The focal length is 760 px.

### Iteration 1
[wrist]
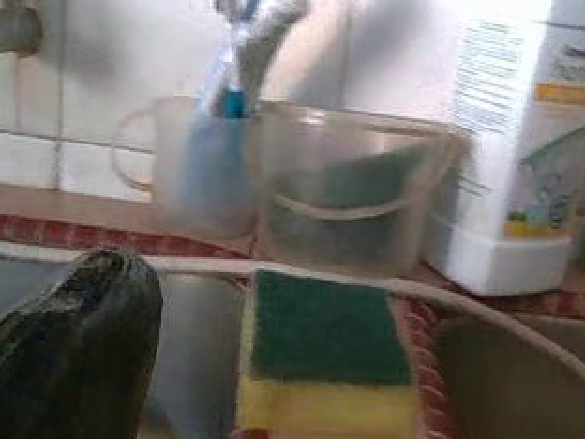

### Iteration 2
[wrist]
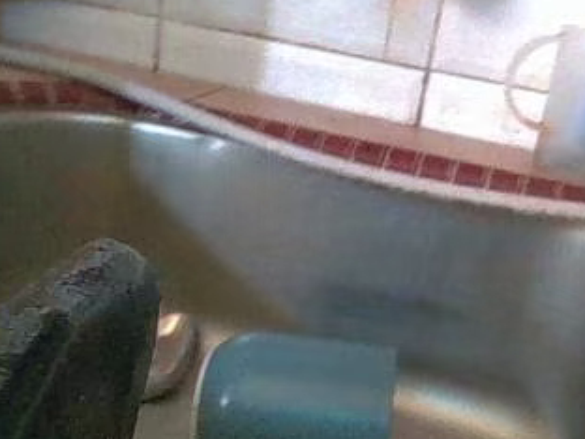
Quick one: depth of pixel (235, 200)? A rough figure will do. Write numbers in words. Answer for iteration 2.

Forty-four centimetres

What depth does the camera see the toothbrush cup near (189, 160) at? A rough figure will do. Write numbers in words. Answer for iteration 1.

Forty-seven centimetres

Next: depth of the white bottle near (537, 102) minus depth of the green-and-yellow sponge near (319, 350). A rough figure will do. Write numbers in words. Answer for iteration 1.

Ten centimetres

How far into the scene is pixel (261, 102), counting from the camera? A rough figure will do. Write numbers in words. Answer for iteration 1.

Forty-eight centimetres

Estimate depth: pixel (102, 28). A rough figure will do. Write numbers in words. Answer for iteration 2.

Fifty-four centimetres

